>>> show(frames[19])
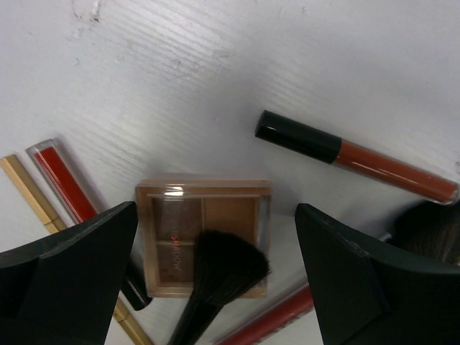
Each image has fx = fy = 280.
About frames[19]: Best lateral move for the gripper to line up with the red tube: left.
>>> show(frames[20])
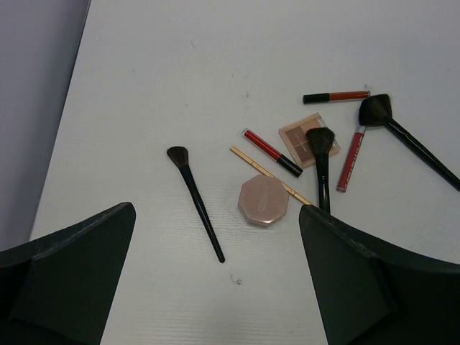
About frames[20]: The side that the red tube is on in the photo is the right.
